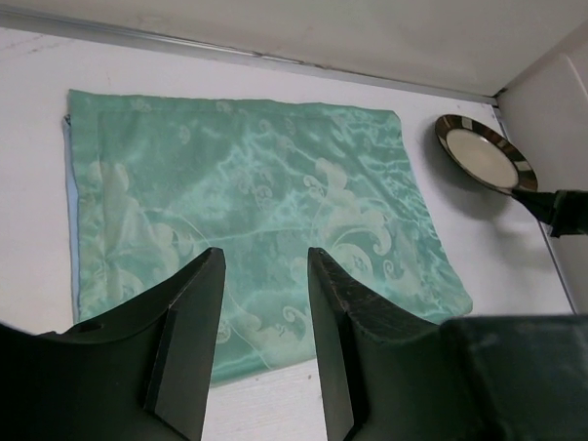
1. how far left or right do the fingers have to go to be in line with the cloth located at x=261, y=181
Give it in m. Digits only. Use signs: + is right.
-0.017
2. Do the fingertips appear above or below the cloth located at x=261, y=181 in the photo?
Below.
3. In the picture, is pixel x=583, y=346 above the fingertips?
No.
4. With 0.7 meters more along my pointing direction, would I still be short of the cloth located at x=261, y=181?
No.
